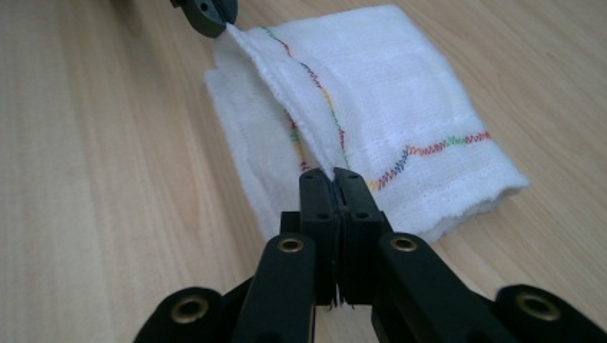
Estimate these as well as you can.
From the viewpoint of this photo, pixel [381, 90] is 159 millimetres away.
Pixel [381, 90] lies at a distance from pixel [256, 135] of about 67 millimetres.
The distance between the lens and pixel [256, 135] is 149 millimetres.
